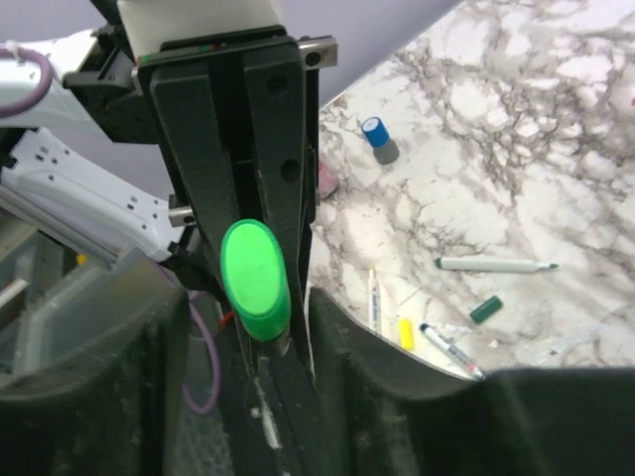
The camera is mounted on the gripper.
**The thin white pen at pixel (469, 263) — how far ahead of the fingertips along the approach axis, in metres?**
approx. 0.187 metres

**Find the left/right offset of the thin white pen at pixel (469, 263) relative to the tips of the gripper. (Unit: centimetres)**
right by 22.0 centimetres

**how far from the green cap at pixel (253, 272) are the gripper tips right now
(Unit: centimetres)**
approx. 2.4 centimetres

